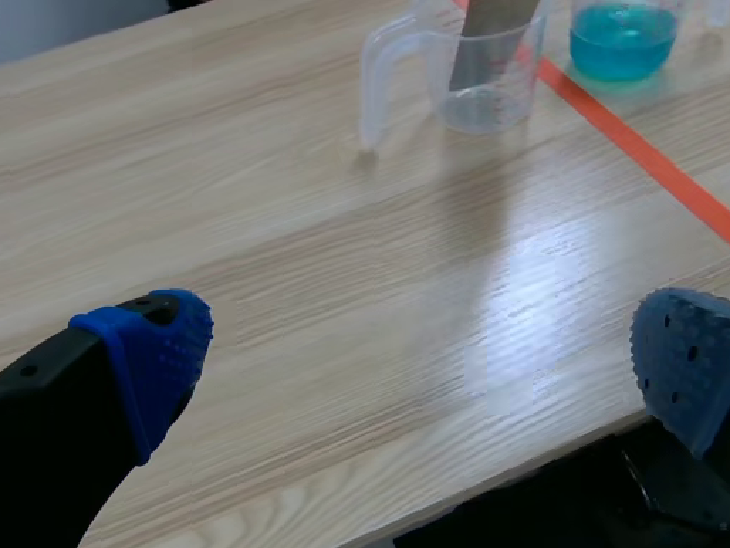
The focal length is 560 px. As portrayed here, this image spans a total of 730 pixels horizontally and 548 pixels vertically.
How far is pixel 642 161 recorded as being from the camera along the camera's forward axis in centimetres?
37.9

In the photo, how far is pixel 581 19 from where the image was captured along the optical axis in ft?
1.389

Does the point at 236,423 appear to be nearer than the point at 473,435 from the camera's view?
No

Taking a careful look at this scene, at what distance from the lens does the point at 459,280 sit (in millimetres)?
337

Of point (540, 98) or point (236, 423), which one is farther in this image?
point (540, 98)

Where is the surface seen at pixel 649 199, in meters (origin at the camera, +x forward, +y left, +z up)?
(0.356, -0.184, 0.048)

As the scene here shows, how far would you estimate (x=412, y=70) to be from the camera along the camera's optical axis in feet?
1.607

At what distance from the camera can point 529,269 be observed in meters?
0.335

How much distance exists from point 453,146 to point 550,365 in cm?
19.2

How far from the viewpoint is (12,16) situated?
2.424 ft

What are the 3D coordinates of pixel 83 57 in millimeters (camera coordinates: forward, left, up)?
(591, 294, 226)

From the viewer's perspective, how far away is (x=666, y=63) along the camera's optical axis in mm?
444

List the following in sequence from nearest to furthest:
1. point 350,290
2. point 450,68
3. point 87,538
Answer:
point 87,538 → point 350,290 → point 450,68

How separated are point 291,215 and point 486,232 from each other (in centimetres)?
13.5

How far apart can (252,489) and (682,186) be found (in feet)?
1.053

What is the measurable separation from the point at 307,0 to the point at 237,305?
1.323ft

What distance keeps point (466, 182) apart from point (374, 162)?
0.072 meters

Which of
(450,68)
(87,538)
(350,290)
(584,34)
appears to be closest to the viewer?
(87,538)

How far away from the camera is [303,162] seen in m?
0.431

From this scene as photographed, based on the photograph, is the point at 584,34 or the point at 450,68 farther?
the point at 584,34

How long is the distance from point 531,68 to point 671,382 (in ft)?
1.106

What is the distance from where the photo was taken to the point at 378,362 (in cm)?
30.9

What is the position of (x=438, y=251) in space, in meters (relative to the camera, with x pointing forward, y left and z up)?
(0.353, -0.046, 0.014)
